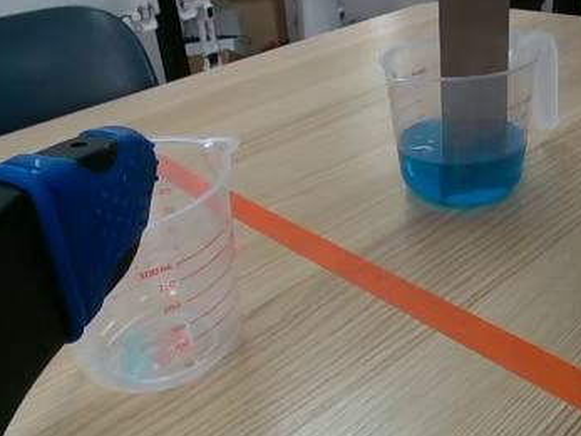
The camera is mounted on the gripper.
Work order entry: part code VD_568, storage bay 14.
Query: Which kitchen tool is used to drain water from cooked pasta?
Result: A colander
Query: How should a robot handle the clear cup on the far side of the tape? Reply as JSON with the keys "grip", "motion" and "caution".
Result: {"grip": "hold firmly by the handle or sides without squeezing hard", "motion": "lift slowly and keep it level", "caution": "avoid tipping it, as the liquid could spill"}
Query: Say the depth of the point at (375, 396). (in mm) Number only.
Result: 267
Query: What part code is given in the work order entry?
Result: VD_568
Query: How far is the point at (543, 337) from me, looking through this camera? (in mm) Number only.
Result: 286
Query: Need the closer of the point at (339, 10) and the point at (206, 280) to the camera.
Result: point at (206, 280)
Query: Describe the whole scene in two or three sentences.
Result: Two clear plastic measuring cups with red markings stand on a light wood-grain table, separated by a strip of orange tape. The farther one holds bright blue liquid and has a flat grey object in front of or inside it, while the nearer one is almost empty. A blue-tipped gripper finger reaches in from the left, and a dark chair is visible in the background.
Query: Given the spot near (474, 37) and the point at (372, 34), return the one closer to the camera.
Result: spot near (474, 37)
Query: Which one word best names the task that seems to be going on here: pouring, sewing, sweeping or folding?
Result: Pouring
